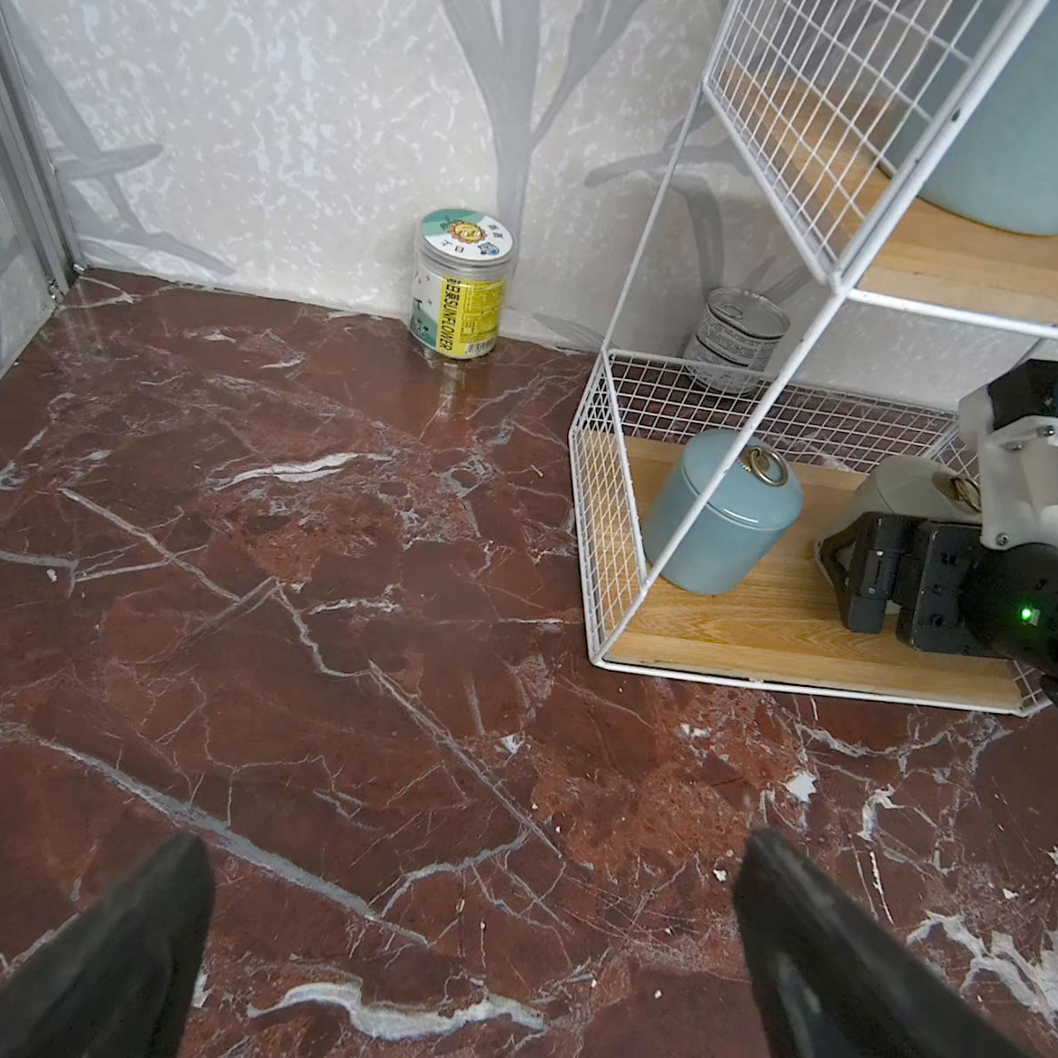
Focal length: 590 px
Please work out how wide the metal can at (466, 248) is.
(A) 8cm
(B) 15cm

(A) 8cm

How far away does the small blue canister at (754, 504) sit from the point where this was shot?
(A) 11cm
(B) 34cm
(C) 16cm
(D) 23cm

(B) 34cm

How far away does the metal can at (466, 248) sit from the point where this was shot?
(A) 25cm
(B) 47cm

(B) 47cm

